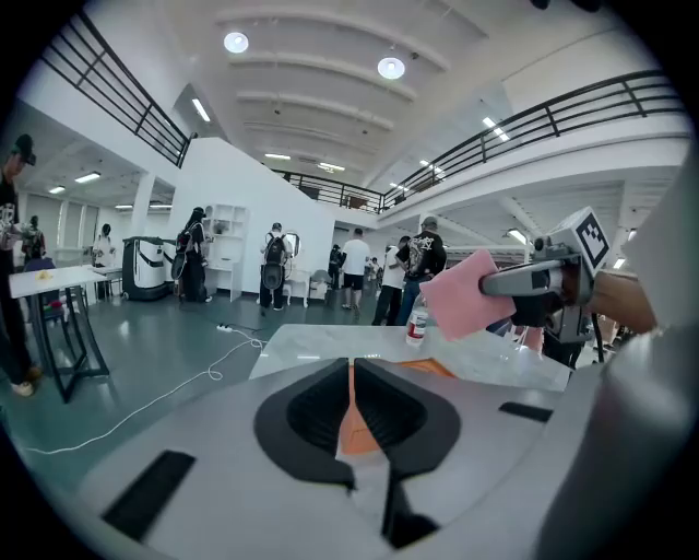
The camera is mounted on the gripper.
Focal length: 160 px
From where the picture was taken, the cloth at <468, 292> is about 18.8 cm away.
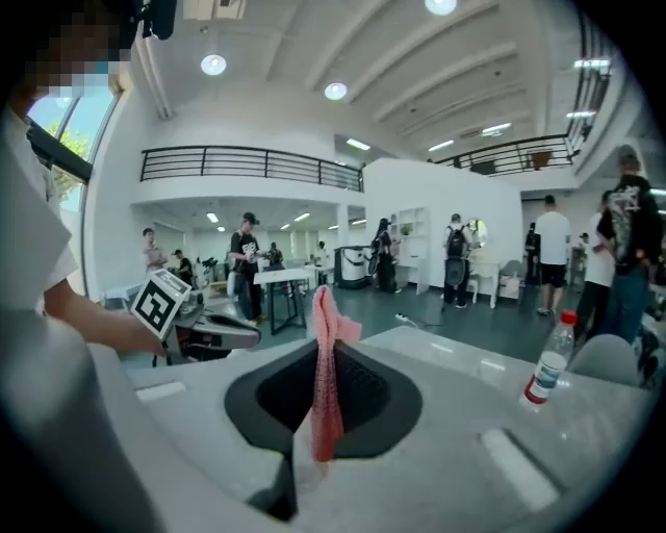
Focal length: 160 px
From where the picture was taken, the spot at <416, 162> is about 313.7 cm away.
